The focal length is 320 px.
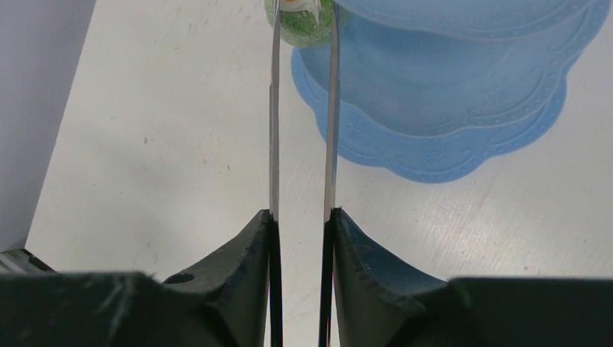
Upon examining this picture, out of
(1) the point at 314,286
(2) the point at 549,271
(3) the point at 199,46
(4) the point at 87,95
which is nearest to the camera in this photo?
(2) the point at 549,271

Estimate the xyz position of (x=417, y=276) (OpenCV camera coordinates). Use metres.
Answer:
(0.026, 0.024, 0.076)

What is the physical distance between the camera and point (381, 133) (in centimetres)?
33.6

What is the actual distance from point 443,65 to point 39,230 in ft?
2.00

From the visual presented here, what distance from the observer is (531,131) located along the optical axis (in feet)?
0.97

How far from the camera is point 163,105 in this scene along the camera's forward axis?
427 millimetres

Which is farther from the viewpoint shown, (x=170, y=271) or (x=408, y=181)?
(x=170, y=271)

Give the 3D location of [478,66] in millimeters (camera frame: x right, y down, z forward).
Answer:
(117, -73, 220)

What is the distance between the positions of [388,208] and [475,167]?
0.306 ft

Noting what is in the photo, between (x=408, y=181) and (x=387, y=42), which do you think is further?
(x=408, y=181)

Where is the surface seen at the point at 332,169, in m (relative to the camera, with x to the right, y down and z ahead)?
(0.029, -0.004, 0.358)

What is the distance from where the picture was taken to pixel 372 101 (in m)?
0.23

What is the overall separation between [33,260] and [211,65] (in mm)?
451

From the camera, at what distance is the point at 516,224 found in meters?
0.31

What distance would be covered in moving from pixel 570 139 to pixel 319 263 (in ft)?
0.89

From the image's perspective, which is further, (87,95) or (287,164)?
(87,95)

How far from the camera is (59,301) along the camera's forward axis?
3.2 centimetres

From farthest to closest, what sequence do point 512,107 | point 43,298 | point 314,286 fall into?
point 314,286 > point 512,107 > point 43,298

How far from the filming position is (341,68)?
9.33 inches

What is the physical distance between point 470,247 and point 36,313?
349 millimetres

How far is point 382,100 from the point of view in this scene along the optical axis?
232 millimetres

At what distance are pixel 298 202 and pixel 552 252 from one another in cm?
25.3

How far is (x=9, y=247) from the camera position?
0.54 metres
